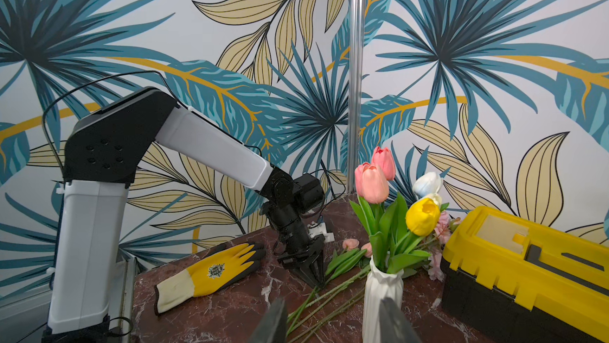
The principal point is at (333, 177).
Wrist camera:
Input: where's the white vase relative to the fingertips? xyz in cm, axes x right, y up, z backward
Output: (7.7, -10.5, -26.3)
